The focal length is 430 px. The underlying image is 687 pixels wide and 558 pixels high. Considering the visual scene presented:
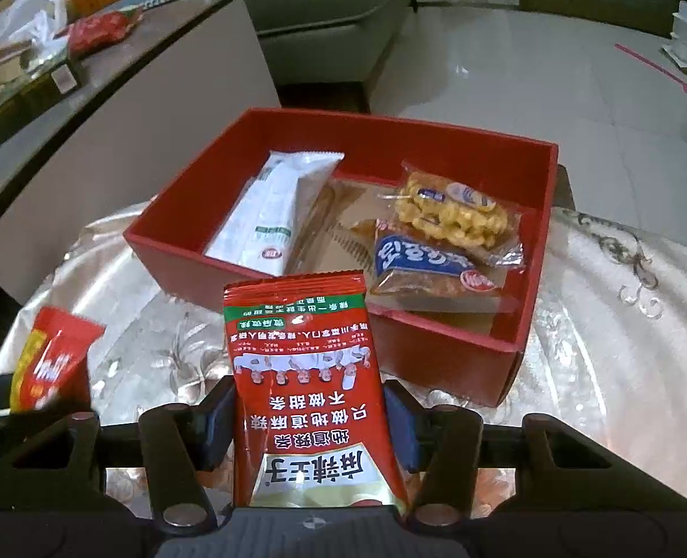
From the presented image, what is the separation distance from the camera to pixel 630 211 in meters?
0.648

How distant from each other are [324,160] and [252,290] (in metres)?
0.210

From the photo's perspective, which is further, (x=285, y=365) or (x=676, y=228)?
(x=676, y=228)

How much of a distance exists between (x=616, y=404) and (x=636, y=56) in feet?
4.567

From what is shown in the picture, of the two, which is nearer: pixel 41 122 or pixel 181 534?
pixel 181 534

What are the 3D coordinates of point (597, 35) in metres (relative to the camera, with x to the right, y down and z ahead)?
(0.914, -0.861, 1.132)

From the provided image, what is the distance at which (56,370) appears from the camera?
0.136 meters

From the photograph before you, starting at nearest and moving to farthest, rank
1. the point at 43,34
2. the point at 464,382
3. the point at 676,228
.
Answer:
the point at 464,382 < the point at 43,34 < the point at 676,228

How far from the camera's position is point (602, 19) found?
1215mm

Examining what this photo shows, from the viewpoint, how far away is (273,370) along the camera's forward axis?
0.136m

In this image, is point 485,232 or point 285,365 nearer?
point 285,365

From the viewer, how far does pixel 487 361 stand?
0.200 metres

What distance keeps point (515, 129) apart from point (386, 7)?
381mm

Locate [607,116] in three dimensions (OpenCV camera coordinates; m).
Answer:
(0.640, -0.391, 0.829)

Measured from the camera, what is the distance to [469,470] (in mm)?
69

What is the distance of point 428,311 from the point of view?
9.15 inches

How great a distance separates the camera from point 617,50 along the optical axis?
104.5cm

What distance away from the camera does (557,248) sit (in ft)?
1.000

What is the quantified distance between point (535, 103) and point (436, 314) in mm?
894

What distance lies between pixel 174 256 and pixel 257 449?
0.623 feet

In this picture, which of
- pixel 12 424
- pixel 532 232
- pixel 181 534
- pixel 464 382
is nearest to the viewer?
pixel 181 534

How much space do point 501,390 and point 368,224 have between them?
140 millimetres

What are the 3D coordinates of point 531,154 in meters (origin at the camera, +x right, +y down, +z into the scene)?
(0.144, -0.095, 0.294)
